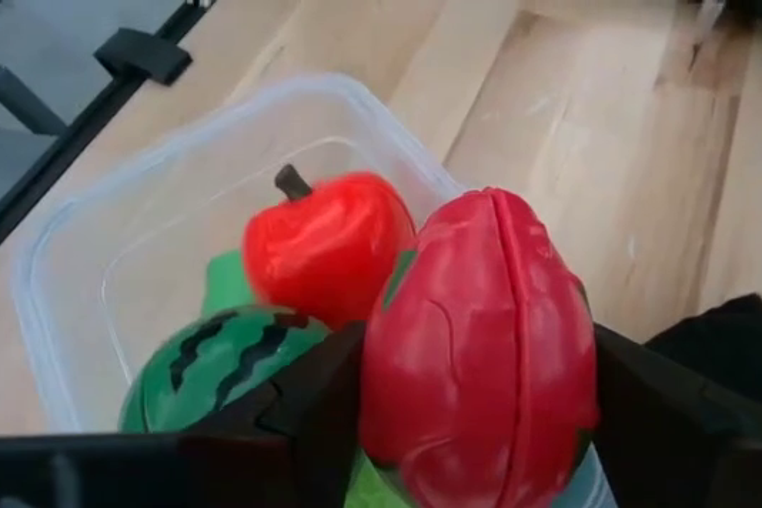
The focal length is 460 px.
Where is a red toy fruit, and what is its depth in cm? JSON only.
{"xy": [481, 414], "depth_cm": 7.5}
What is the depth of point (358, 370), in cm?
8.7
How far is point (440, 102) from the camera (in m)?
0.26
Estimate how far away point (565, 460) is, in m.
0.08
